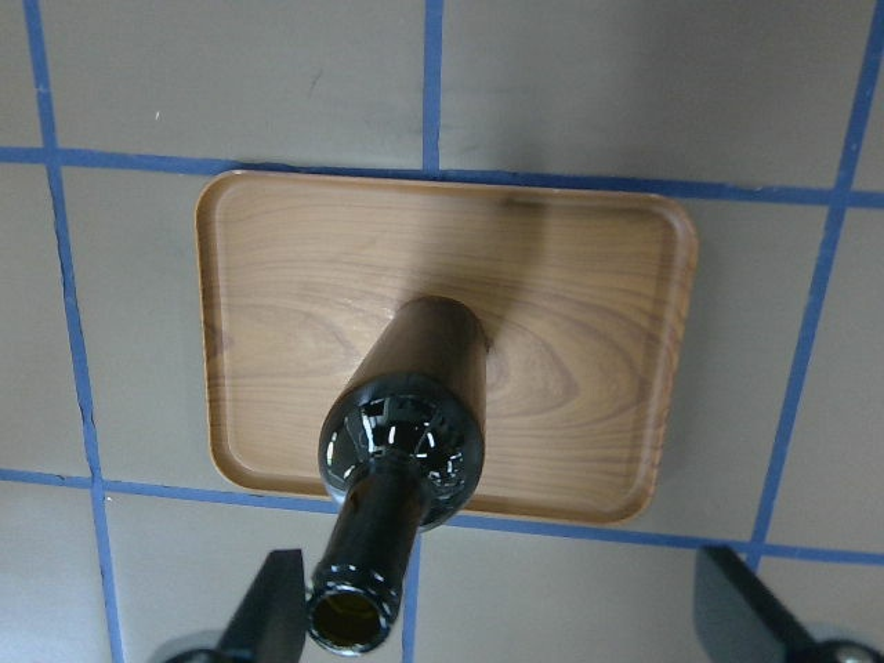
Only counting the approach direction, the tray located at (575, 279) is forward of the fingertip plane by 10.0 inches.
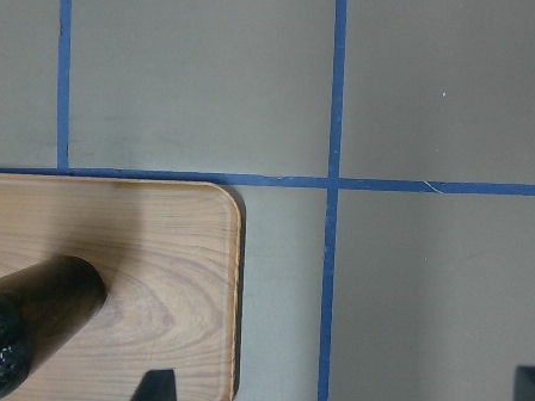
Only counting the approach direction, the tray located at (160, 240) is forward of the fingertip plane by 13.4 inches.
